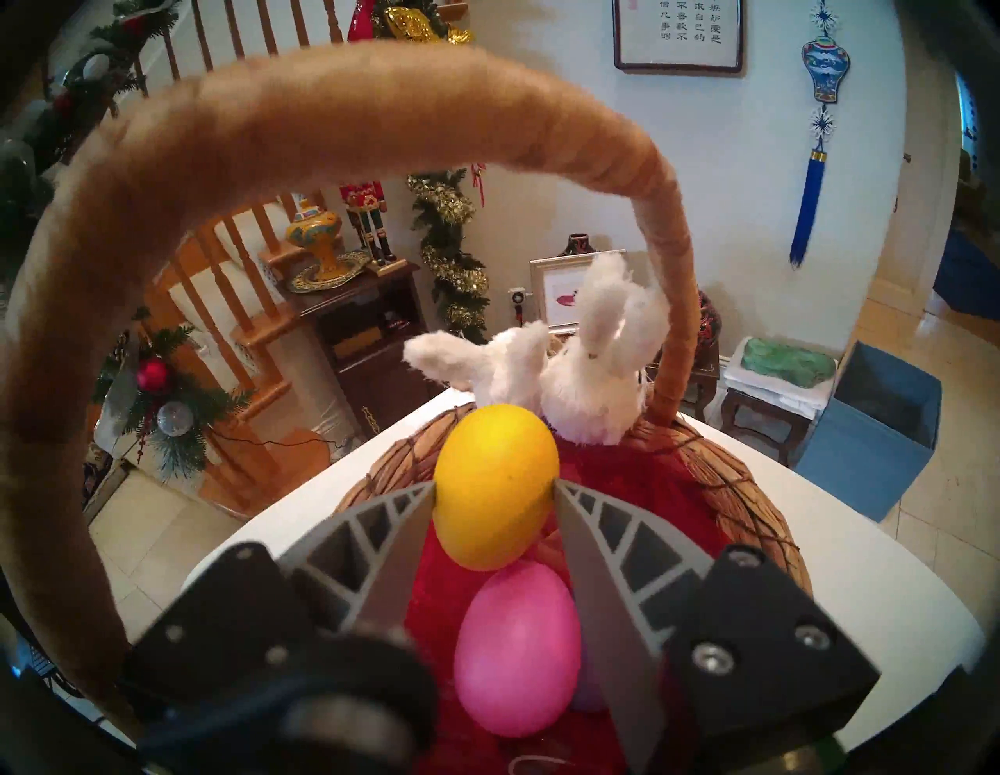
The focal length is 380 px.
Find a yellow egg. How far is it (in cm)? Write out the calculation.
Position in the image: (495, 488)
Edges: (478, 571), (509, 404)
Apparent span = √((509 − 478)² + (571 − 404)²) = 170 px
Physical span ≈ 5.5 cm
Distance from the camera = focal length × physical span / apparent span = 380 × 5.5 / 170 = 12.3 cm
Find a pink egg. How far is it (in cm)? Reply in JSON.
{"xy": [517, 649], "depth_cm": 10.6}
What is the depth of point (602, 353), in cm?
17.1
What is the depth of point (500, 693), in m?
0.099
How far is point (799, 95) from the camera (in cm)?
77.4
